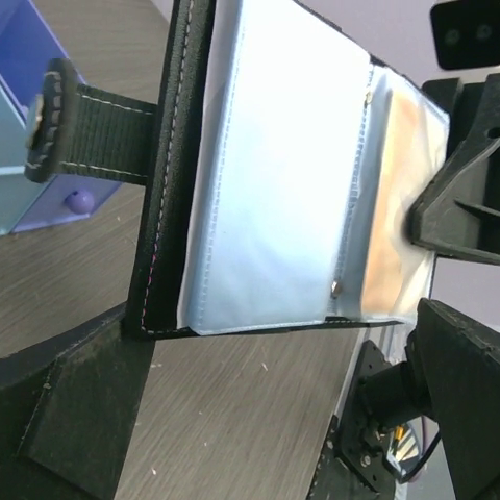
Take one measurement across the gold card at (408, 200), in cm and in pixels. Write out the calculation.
Physical span: about 9.0 cm
Edge pixels: (392, 315), (423, 99)
Span in pixels = sqrt((423 - 392)^2 + (315 - 99)^2) = 218 px
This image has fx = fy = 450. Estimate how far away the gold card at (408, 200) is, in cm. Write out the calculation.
Distance from the camera = focal length * physical span / span in pixels = 450 * 9.0 / 218 = 18.6 cm
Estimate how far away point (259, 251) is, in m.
0.130
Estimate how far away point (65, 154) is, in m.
0.097
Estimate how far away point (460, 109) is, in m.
0.246
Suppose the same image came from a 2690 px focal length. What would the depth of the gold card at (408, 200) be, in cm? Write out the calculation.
Distance from the camera = focal length * physical span / span in pixels = 2690 * 9.0 / 218 = 111.1 cm
